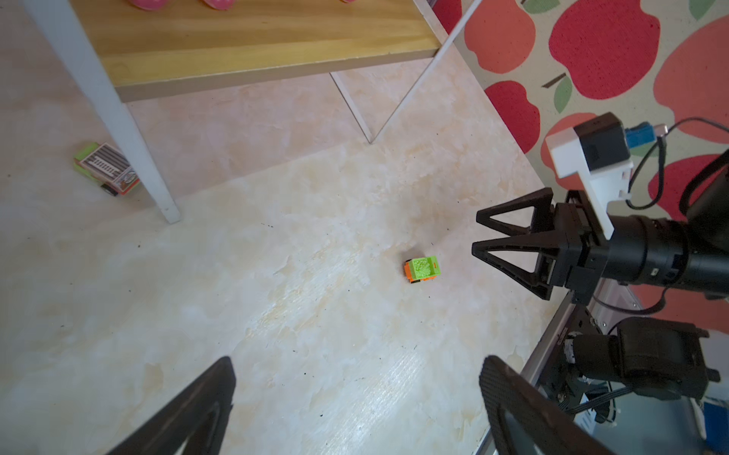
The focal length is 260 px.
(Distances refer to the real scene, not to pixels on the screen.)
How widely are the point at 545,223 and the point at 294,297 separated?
11.56 inches

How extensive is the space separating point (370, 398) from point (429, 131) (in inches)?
16.20

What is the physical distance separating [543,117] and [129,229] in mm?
780

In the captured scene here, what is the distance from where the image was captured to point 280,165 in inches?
12.93

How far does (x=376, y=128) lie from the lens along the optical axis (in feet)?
1.388

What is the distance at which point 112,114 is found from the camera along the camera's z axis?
5.16 inches

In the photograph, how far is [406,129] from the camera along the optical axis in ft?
1.482

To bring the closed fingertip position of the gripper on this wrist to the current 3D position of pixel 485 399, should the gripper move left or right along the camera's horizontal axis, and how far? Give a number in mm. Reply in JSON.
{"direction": "right", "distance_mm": 47}

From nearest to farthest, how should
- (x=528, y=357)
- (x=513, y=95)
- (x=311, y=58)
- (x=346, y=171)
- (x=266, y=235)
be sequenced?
(x=311, y=58)
(x=266, y=235)
(x=346, y=171)
(x=528, y=357)
(x=513, y=95)

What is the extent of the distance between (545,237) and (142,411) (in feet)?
1.217

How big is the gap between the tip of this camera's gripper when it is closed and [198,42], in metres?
0.188

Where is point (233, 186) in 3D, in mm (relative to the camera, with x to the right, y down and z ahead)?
(-146, -39, 295)

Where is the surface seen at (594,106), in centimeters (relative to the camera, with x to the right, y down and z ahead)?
(48.6, -22.3, 52.4)

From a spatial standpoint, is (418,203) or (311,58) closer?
(311,58)

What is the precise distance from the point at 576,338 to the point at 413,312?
309 millimetres

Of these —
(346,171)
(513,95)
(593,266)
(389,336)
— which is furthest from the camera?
(513,95)

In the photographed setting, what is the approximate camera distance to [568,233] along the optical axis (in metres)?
0.226

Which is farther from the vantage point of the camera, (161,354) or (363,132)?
(363,132)

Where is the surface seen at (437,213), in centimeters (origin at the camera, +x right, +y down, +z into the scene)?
(12.9, -1.3, 41.8)

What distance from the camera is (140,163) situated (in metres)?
0.168

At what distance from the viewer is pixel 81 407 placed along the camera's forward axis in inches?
7.65

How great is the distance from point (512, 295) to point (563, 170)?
0.281m

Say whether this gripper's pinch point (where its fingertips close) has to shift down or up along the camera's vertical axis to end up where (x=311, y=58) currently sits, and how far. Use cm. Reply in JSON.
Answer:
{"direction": "up", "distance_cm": 16.2}

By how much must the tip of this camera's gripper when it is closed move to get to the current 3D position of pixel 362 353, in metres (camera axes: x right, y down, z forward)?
(0.005, 0.092, 0.201)

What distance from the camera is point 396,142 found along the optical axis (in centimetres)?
43.1

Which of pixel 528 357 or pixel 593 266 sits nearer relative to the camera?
pixel 593 266

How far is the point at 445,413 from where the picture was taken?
0.314m
